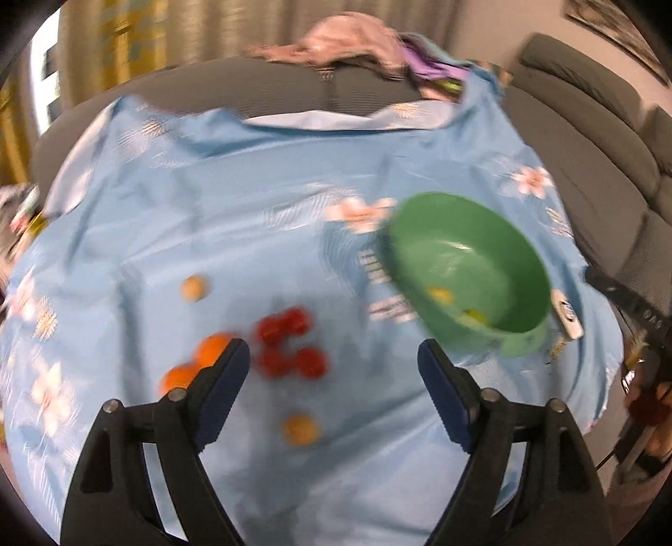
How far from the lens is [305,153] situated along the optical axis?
474mm

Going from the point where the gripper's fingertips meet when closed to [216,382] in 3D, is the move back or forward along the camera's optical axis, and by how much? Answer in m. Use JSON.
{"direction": "back", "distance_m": 0.053}

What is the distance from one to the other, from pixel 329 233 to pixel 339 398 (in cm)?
18.8

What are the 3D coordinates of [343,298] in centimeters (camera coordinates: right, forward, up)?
(0.7, 27.7, -2.6)

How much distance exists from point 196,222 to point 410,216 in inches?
10.46

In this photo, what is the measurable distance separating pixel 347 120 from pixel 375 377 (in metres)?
0.525

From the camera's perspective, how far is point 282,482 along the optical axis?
0.491 ft

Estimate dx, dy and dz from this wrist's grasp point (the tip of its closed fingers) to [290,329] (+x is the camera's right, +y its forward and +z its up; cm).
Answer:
(-4.3, 10.3, -1.6)

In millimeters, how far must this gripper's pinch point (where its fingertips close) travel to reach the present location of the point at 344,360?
112

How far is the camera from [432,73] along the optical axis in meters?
0.493

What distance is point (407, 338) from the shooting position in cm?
22.7

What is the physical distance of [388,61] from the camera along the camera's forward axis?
1.495ft

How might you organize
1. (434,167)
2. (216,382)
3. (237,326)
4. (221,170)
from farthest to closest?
1. (434,167)
2. (221,170)
3. (237,326)
4. (216,382)

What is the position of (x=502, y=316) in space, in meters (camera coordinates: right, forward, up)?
(0.210, 0.275, -0.053)

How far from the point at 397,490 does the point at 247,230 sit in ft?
1.035

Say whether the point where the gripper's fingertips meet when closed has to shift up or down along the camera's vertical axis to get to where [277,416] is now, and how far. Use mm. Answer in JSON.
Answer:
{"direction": "down", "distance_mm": 86}

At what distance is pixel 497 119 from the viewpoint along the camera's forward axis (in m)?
0.553

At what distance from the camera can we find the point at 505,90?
0.595 m

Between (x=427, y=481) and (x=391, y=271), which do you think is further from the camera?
(x=391, y=271)

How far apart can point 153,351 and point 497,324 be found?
386 mm

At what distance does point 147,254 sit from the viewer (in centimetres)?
24.4

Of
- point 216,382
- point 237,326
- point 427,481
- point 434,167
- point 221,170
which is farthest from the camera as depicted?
point 434,167

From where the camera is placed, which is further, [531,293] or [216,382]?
[531,293]

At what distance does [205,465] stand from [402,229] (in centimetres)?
31.2

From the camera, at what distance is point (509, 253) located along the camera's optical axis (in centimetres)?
29.7

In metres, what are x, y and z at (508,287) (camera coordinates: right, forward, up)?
(0.237, 0.298, -0.018)
